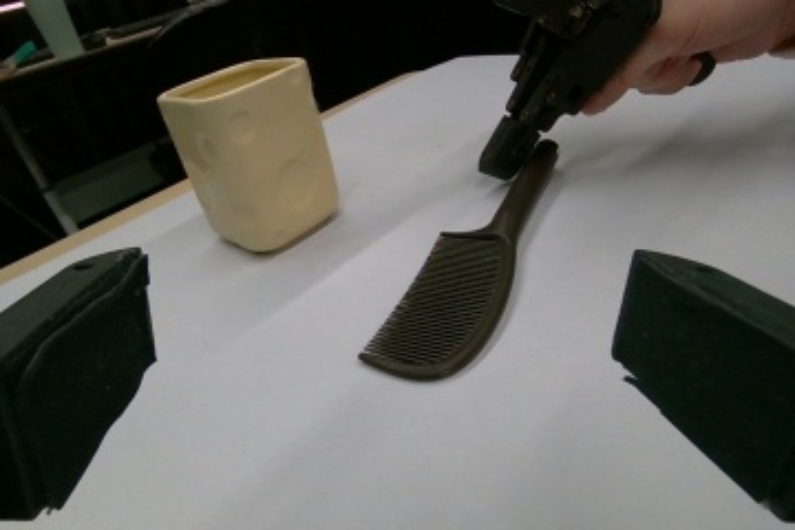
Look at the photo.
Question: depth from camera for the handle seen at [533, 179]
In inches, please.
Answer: 12.5 inches

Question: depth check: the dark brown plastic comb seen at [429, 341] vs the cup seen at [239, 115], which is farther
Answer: the cup

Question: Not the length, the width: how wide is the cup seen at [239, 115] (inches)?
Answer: 3.6 inches

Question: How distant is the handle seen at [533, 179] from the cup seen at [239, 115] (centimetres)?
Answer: 19.2 centimetres

